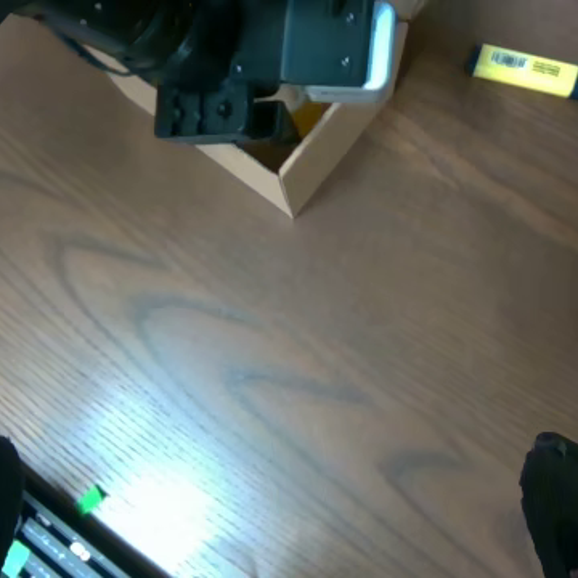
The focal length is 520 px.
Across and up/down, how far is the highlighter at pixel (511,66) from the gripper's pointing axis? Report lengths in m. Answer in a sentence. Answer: To line the gripper up with the highlighter at pixel (511,66) in its own frame, it should move 0.192 m right and 0.060 m up.
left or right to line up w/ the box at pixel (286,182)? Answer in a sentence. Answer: Relative to my fingers, the box at pixel (286,182) is on my right.
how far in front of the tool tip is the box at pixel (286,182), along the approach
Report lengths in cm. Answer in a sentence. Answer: Ignoring sideways offset, the box at pixel (286,182) is ahead of the fingertips along the tool axis by 27.0 cm.
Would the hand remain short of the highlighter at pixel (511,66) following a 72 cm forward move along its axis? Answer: no
